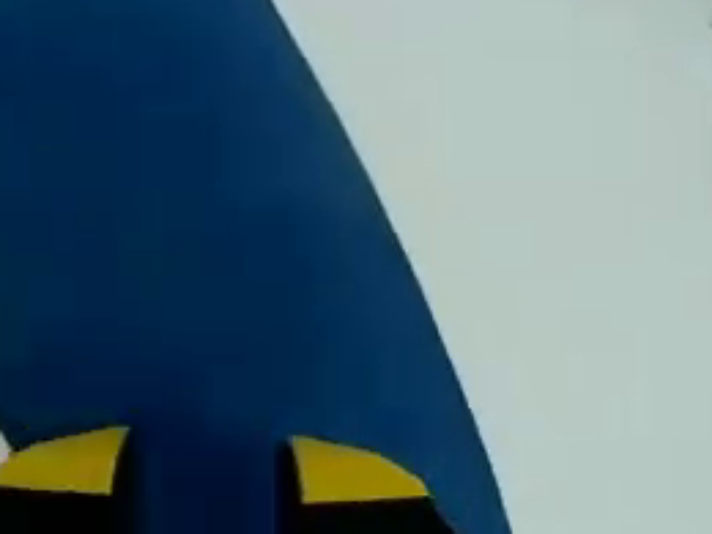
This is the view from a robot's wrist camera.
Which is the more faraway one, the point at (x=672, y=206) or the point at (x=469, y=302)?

the point at (x=672, y=206)

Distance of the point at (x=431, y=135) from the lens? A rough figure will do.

208 mm

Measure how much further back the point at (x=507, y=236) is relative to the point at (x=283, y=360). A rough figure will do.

65 mm

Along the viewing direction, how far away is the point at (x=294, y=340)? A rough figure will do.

151 mm

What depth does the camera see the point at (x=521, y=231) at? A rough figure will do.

219 mm

